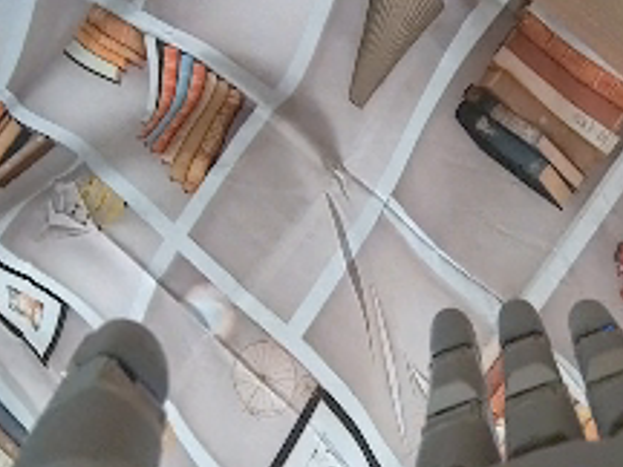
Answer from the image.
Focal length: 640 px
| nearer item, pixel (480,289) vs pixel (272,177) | pixel (480,289) |
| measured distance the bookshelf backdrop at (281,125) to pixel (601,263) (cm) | 33.0 |
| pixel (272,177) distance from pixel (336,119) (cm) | 8.1 |
